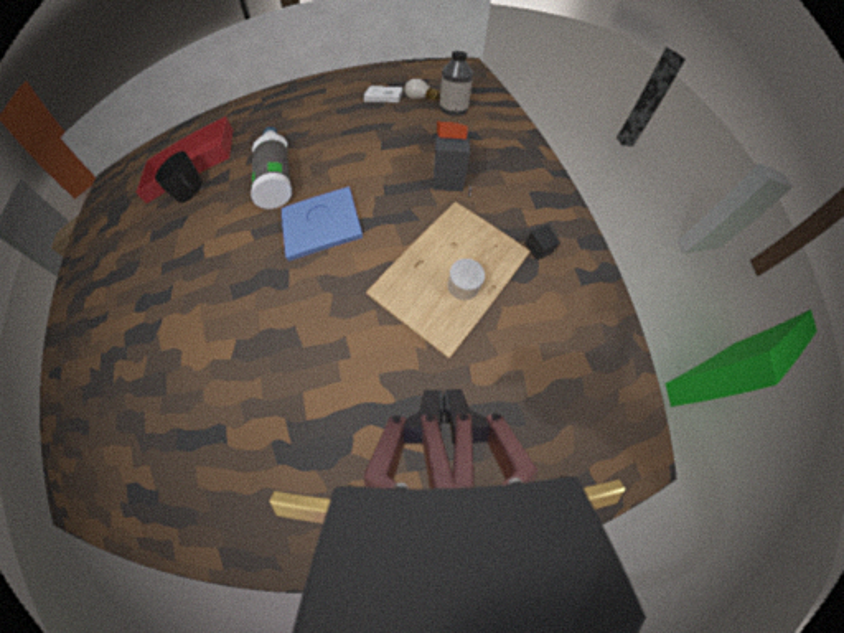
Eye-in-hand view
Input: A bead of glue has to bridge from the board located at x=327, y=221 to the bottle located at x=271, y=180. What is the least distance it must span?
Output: 18 mm
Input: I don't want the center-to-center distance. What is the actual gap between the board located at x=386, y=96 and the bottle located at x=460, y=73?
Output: 96 mm
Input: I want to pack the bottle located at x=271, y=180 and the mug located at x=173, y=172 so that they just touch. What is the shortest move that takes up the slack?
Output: 137 mm
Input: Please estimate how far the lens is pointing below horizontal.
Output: 71 deg
